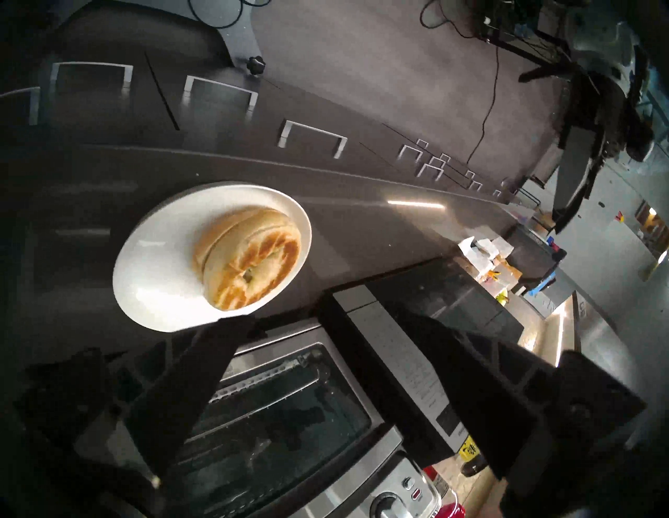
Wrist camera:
Is the spot at (456, 203) more remote from the camera than the spot at (580, 300)? Reply YES or NO.

NO

Between the spot at (401, 240) and the spot at (91, 143), how far is it?

0.456 metres

What distance separates the spot at (505, 295) from the camera?

1.236 metres

camera to the spot at (309, 332) distance pls

0.368 metres

Please identify which of the spot at (401, 240) and the spot at (91, 143) is nearest the camera.

the spot at (91, 143)

How far back from the lens is the spot at (237, 146)?

0.209 metres

